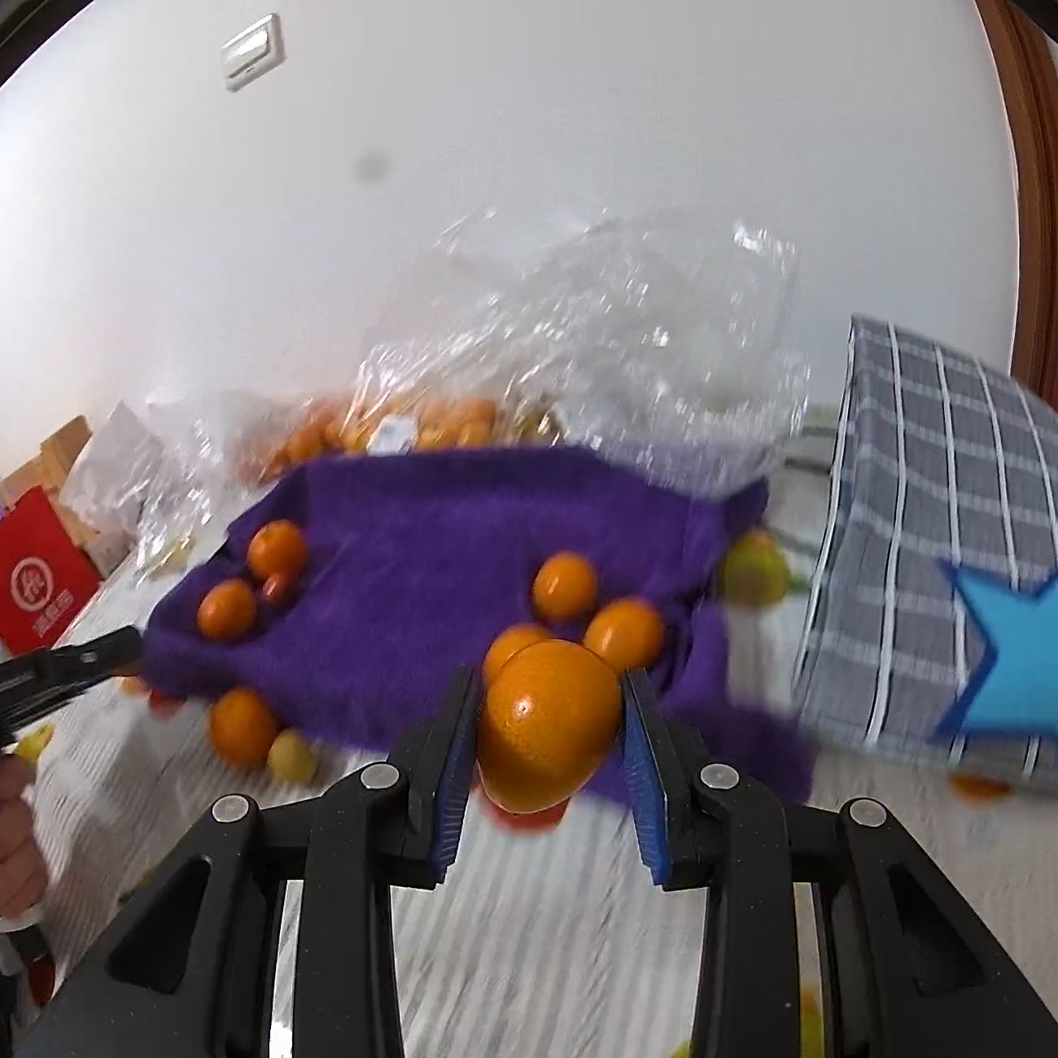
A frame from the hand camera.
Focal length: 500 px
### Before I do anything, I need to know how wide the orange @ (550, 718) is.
2.9 cm

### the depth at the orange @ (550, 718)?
9.9 cm

